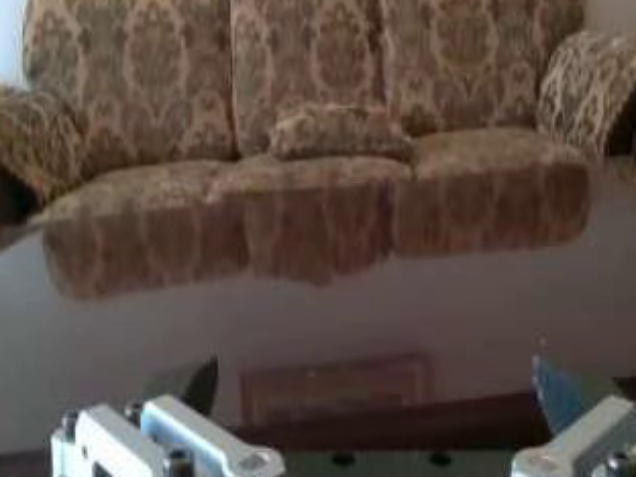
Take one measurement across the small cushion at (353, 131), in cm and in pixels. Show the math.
True size: about 38.7 cm
Edge pixels: (274, 130), (404, 133)
Size in the image = sqrt((404 - 274)^2 + (133 - 130)^2) = 130 px
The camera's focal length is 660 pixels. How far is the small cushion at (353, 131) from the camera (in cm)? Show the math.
Distance from the camera = focal length * true size / size in the image = 660 * 38.7 / 130 = 196.5 cm
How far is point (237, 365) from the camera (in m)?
0.736
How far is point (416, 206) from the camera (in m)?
1.268
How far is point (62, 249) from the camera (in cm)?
123.0
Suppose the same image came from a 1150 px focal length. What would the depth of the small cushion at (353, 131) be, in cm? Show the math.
Distance from the camera = focal length * true size / size in the image = 1150 * 38.7 / 130 = 342.3 cm
